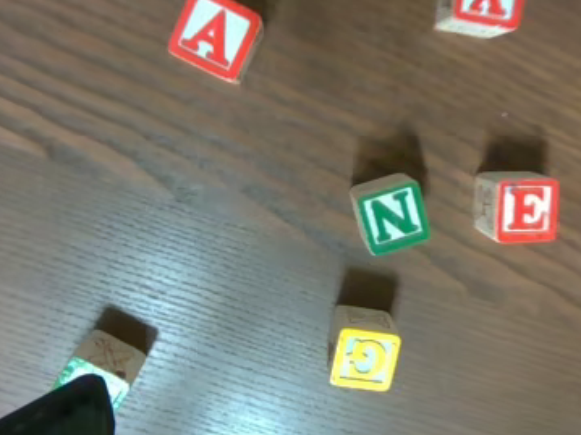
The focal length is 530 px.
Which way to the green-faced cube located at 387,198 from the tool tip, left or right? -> right
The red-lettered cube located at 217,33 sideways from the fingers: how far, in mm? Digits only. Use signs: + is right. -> -57
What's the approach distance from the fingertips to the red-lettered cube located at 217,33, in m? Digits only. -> 0.156
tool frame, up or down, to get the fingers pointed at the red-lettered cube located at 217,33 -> up
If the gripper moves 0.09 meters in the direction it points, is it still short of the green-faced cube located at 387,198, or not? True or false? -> true
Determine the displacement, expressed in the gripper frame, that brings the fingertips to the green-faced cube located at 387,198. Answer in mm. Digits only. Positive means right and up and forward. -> 14, -24, 150
